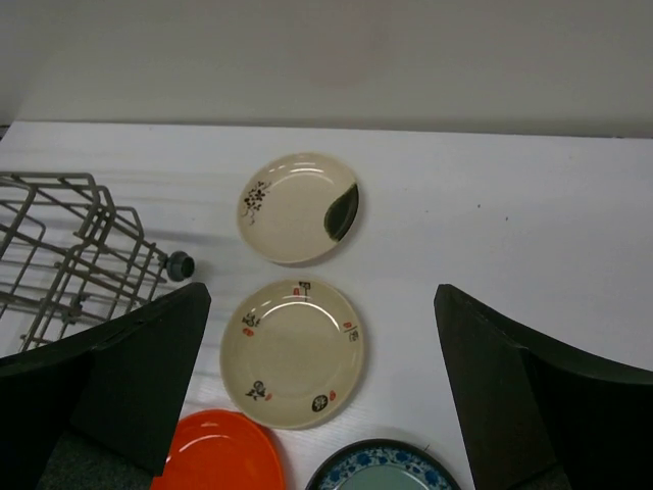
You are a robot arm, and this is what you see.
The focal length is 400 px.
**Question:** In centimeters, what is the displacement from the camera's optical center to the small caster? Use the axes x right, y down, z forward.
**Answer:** (-17.3, 2.8, 44.7)

